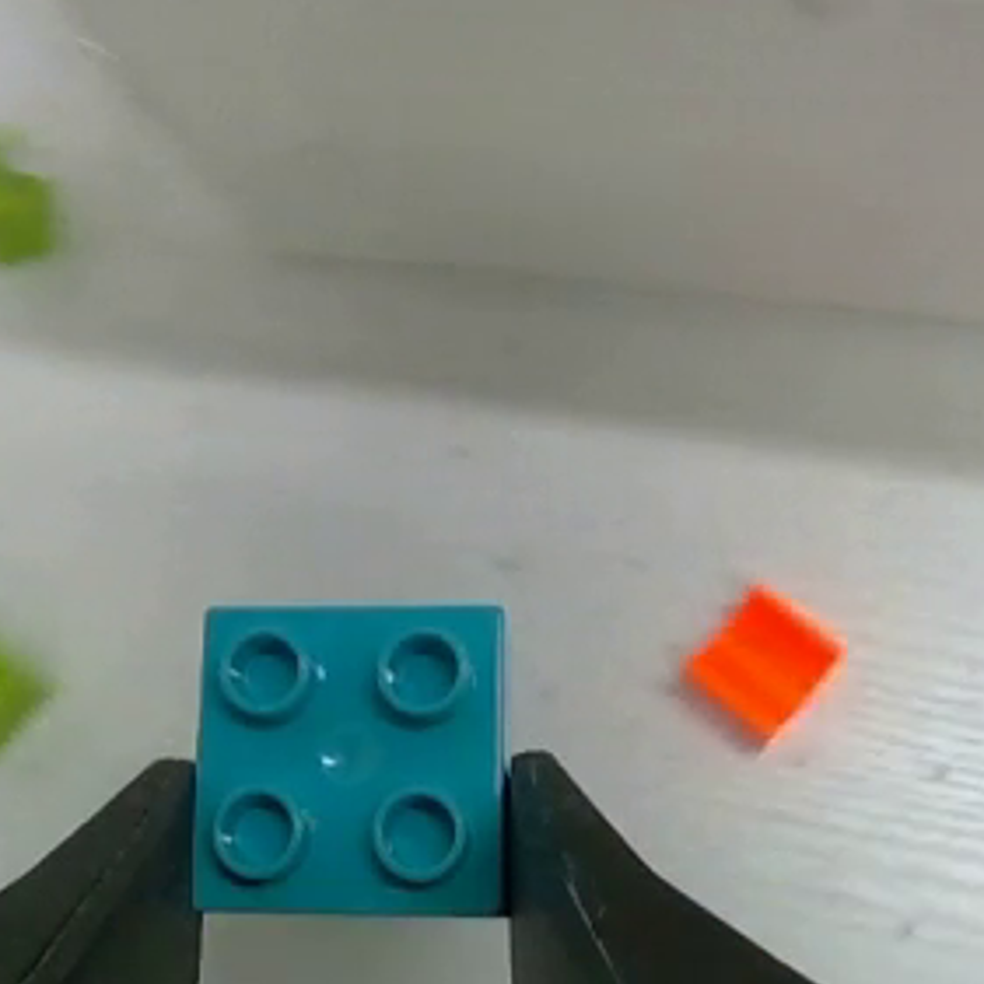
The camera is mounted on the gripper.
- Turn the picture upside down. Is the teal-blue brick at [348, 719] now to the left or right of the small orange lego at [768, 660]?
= right
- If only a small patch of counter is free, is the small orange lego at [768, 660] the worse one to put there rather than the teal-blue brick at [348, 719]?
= no
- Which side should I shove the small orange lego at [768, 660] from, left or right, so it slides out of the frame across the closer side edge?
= left
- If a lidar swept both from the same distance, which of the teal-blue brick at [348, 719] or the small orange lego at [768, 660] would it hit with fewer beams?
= the small orange lego
